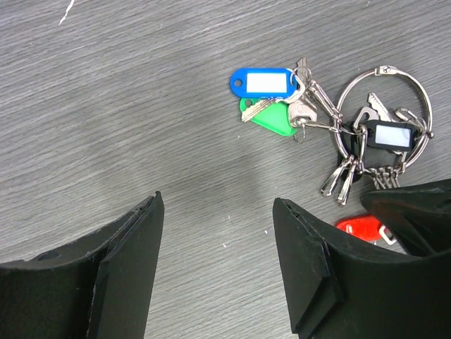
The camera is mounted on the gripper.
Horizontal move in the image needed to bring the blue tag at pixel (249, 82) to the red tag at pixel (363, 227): right.
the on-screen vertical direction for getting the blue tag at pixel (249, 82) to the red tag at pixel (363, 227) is down
